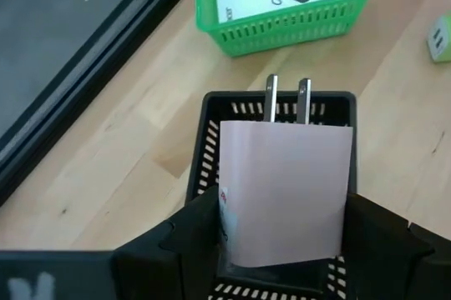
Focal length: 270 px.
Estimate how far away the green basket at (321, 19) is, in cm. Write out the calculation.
Physical span ≈ 14.1 cm
Opposite edges: (199, 27), (350, 27)
Span in the image = 350 - 199 = 151 px
Depth = focal length × physical span / span in the image = 270 × 14.1 / 151 = 25.2 cm
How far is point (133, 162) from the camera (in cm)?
25.2
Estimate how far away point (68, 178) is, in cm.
25.8
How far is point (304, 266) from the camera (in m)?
0.20
